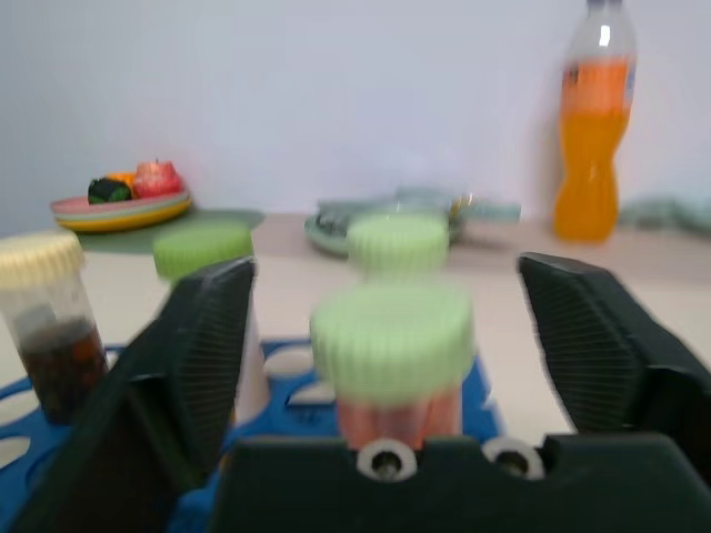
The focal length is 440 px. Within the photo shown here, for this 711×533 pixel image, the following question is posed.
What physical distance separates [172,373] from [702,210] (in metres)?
0.534

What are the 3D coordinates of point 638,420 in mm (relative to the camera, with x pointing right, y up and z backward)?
(44, -24, -66)

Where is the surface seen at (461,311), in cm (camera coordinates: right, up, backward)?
(2.1, -0.9, -8.5)

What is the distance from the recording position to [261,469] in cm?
5.0

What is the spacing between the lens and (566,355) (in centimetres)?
8.3

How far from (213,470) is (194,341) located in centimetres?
2.3

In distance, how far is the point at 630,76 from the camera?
39.8 cm

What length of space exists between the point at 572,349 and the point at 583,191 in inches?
16.43

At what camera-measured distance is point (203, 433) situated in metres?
0.071

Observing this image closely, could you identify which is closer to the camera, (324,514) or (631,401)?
(324,514)

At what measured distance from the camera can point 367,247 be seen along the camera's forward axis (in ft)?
0.441

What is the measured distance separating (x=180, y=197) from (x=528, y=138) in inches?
19.93

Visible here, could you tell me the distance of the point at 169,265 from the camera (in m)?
0.138

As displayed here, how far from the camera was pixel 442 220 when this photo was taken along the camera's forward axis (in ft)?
1.455

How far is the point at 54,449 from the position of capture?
158 millimetres

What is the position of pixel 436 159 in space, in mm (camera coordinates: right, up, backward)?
(110, 136, -562)

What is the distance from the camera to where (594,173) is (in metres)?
0.431

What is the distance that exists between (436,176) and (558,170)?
14.5 cm

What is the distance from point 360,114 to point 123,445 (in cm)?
56.8

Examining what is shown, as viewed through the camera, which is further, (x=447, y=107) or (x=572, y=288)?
(x=447, y=107)

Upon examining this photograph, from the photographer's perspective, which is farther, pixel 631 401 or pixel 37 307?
pixel 37 307

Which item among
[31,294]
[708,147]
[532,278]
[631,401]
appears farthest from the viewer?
[708,147]

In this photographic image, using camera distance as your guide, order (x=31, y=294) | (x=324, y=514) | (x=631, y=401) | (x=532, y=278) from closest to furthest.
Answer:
(x=324, y=514) → (x=631, y=401) → (x=532, y=278) → (x=31, y=294)
